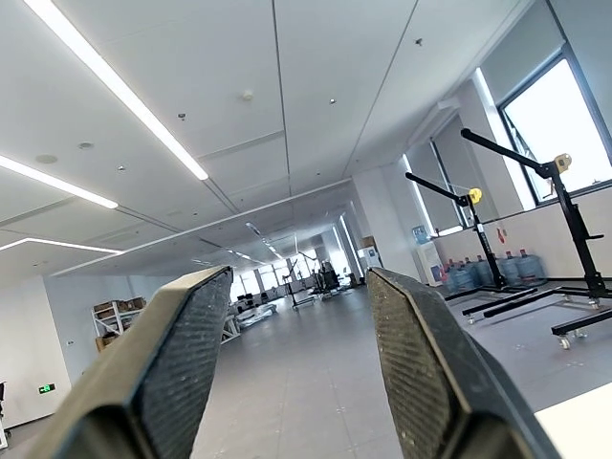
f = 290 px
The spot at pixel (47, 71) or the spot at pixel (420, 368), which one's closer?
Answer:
The spot at pixel (420, 368)
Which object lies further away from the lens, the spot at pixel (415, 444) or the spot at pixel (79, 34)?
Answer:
The spot at pixel (79, 34)
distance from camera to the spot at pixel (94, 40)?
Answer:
1.55m
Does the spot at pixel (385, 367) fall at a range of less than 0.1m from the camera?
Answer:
Yes
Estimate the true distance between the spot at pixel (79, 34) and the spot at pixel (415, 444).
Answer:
2.20m
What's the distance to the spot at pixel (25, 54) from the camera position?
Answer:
1.52m
